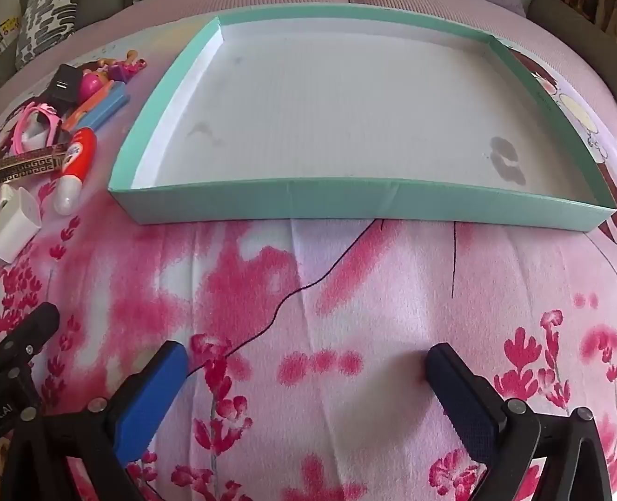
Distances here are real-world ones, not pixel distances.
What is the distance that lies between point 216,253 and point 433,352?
10.0 centimetres

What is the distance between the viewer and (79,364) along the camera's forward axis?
9.9 cm

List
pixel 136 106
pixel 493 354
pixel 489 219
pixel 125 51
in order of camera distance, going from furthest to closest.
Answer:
pixel 125 51 > pixel 136 106 > pixel 489 219 > pixel 493 354

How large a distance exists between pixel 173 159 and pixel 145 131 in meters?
0.03

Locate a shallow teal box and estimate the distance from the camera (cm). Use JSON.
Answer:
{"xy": [360, 201], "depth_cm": 11.7}

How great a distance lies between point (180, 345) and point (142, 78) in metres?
0.27

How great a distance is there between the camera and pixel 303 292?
0.12 metres

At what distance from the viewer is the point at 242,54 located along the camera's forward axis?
207 mm

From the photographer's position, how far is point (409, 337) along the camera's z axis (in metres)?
0.11

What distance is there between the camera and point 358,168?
0.465 ft

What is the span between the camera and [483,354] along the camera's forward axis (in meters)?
0.10

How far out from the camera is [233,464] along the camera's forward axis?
8.4 cm

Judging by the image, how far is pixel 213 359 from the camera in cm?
10.3

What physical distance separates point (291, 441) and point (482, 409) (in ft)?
0.22

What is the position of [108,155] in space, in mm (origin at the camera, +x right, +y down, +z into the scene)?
(-146, -72, 165)

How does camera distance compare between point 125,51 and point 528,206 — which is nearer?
point 528,206

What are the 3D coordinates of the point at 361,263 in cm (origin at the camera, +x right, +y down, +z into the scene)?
(2.2, 0.6, 12.1)

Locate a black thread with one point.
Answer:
(299, 290)

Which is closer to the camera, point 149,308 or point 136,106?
point 149,308
